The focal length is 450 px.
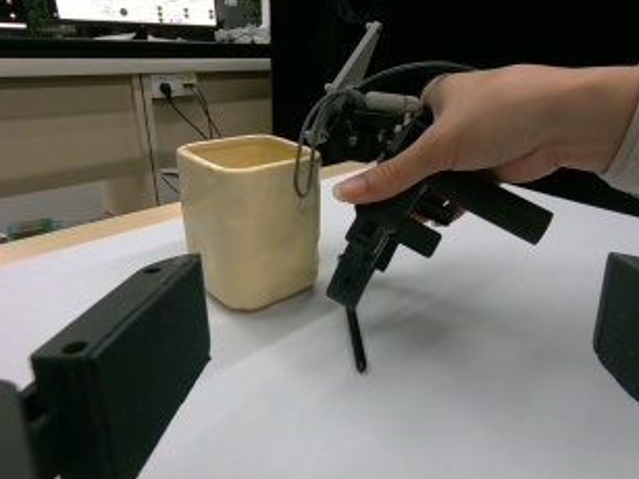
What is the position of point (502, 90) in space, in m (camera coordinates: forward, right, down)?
(0.229, 0.097, -0.079)

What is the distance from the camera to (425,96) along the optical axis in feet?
0.915

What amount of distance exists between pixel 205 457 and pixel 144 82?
1608mm

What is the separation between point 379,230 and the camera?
0.268 meters

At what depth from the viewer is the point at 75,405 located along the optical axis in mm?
65

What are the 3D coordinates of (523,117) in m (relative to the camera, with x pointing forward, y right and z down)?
(0.225, 0.106, -0.063)

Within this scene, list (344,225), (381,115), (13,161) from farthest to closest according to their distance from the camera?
(13,161) → (344,225) → (381,115)

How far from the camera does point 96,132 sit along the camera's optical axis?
62.52 inches

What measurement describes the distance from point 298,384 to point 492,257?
0.813 feet

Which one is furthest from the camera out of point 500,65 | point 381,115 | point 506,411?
point 500,65

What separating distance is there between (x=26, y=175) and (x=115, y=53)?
66.0 centimetres

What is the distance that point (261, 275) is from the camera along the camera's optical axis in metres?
0.322

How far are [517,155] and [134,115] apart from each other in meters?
1.630

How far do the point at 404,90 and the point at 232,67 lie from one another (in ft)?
2.364

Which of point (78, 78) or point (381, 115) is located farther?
point (78, 78)

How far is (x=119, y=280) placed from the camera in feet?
1.251

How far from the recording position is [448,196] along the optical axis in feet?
0.923

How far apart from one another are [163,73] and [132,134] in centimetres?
23.8

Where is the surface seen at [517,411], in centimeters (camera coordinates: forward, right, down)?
(24.9, 11.4, 9.9)

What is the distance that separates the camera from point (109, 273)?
39.1cm

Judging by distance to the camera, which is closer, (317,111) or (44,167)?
(317,111)

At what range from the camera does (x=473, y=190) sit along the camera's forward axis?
0.274 meters

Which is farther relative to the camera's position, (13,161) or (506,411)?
(13,161)
